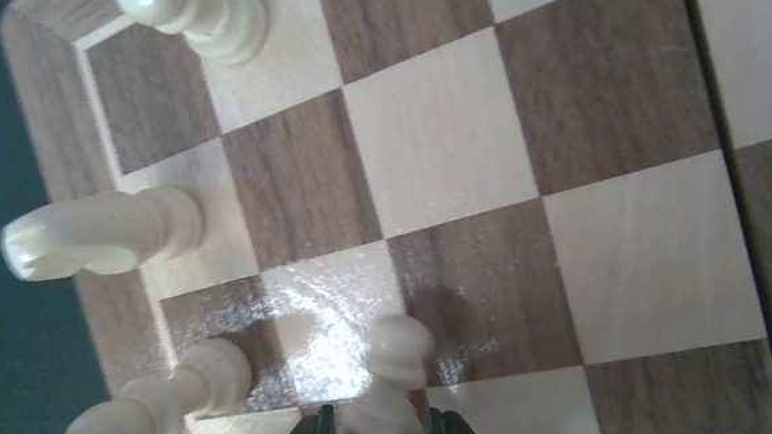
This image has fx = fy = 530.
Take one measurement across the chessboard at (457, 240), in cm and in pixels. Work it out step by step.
True size ≈ 14.2 cm
Edges: (90, 329), (729, 175)
Apparent size = √((729 − 90)² + (329 − 175)²) = 657 px
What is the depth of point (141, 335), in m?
0.129
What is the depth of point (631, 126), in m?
0.084
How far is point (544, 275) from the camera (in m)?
0.092
